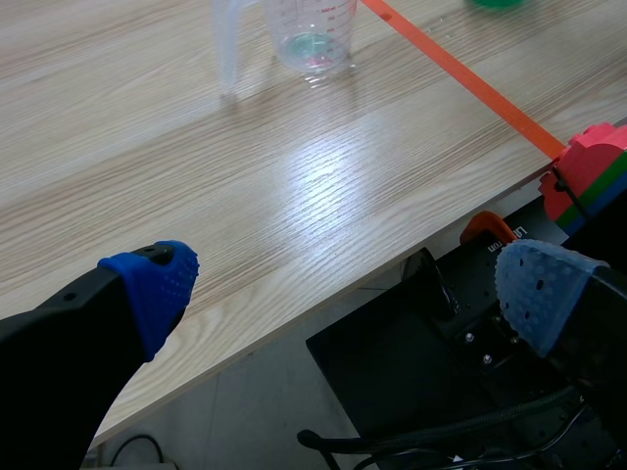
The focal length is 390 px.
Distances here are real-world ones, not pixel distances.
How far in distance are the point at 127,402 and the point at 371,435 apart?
11.74 inches

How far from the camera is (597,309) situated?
0.260 feet

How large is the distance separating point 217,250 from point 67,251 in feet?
0.366

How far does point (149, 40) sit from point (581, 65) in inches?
16.61

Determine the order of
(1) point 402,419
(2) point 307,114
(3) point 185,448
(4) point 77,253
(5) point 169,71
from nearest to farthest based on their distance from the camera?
1. (4) point 77,253
2. (2) point 307,114
3. (5) point 169,71
4. (1) point 402,419
5. (3) point 185,448

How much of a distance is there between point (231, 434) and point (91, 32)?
81.4 centimetres

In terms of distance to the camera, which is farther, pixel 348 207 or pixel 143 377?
pixel 348 207

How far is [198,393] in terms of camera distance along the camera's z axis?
91.7cm

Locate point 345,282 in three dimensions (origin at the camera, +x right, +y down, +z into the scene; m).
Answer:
(0.019, 0.027, 0.262)

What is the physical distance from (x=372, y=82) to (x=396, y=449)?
37.5 cm

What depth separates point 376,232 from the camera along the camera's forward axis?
0.280 m

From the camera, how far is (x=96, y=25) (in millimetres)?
407

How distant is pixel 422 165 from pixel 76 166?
283 mm

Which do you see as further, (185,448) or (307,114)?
(185,448)

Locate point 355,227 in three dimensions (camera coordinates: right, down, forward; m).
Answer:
(0.028, -0.011, 0.282)

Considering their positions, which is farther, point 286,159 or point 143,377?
point 286,159

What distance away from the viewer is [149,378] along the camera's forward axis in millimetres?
237

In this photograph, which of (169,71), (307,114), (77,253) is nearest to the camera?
(77,253)

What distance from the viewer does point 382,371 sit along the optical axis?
0.462 meters

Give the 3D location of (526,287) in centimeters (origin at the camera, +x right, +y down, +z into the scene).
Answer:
(5.3, 1.1, 9.7)

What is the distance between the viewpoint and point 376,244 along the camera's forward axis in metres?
0.275

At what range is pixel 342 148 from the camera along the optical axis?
1.041 ft

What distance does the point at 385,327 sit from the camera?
1.583 feet
